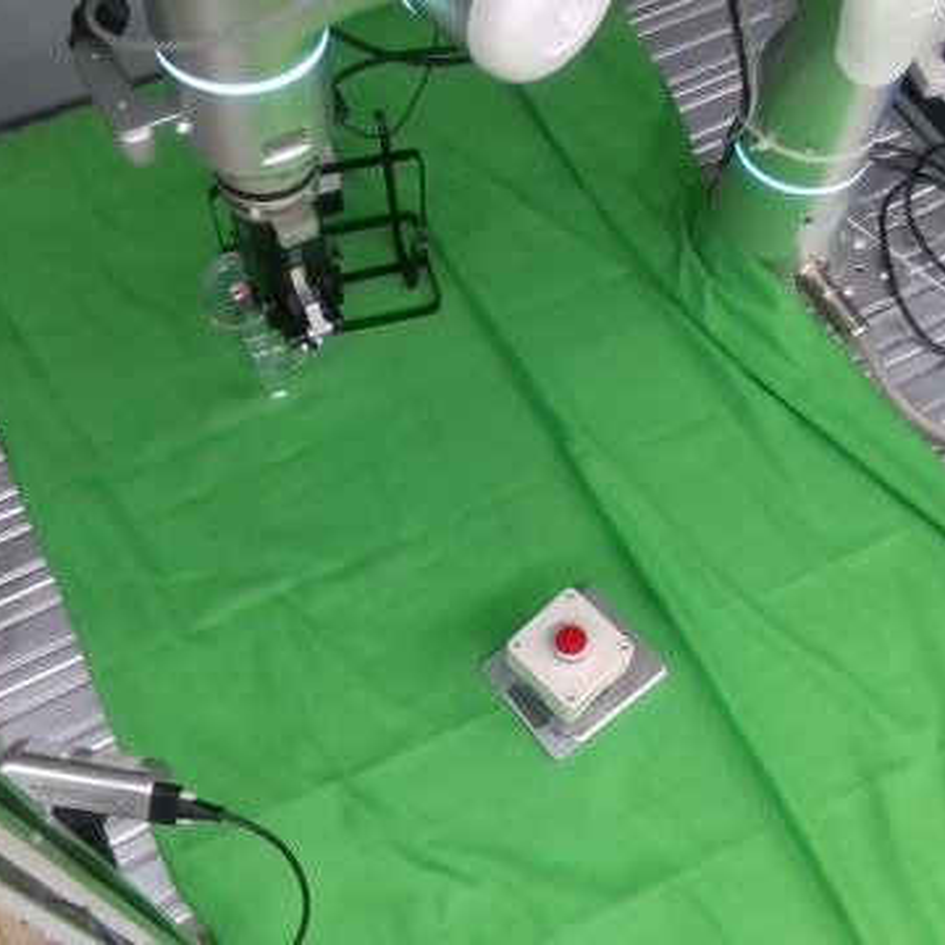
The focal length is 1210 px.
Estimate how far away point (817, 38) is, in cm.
94.0
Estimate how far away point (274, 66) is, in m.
0.672
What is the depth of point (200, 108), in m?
0.699
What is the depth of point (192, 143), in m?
0.734
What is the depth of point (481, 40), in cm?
63.1
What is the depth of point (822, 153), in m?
1.032
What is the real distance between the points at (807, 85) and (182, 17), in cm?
54.4
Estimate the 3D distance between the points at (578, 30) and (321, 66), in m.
0.163
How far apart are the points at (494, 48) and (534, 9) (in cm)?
2.9
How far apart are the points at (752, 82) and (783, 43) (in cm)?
6.2
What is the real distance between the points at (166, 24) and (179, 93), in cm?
5.5
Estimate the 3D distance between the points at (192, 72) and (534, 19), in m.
0.195
